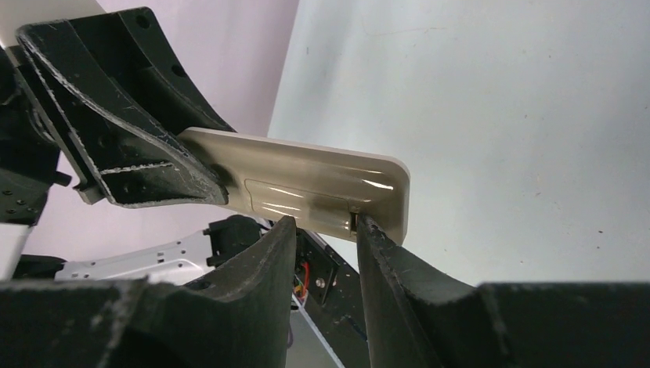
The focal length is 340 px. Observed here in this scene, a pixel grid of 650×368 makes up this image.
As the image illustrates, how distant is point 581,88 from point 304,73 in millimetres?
451

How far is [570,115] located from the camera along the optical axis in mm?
255

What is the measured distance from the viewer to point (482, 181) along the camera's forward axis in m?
0.310

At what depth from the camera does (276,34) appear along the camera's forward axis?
2.358 ft

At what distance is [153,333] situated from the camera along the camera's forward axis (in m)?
0.033

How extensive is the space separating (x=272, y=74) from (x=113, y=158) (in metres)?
0.599

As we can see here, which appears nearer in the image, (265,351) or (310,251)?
(265,351)

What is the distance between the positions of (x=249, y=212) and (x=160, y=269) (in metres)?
0.324

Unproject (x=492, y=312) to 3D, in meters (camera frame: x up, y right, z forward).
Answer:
(-0.013, 0.017, 0.033)

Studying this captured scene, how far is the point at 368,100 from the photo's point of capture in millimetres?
458

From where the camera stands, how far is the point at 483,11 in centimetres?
32.4

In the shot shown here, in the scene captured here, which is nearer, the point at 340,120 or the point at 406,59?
the point at 406,59

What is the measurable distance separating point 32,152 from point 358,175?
266 millimetres

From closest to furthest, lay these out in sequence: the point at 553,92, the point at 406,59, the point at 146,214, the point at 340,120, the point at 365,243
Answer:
the point at 365,243
the point at 553,92
the point at 406,59
the point at 340,120
the point at 146,214

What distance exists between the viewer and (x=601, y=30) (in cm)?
24.3

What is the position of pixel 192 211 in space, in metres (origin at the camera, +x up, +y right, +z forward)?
(-0.062, -0.303, 0.767)

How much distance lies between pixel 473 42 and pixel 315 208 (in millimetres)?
275

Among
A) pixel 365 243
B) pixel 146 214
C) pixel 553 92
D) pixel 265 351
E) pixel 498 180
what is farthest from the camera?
pixel 146 214

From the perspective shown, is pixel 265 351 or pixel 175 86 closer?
pixel 265 351

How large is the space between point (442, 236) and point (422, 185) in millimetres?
59

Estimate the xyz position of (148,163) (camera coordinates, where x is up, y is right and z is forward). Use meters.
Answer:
(0.011, -0.095, 0.181)

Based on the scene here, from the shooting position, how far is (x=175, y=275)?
17.30 inches

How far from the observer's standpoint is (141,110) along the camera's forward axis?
0.570 ft
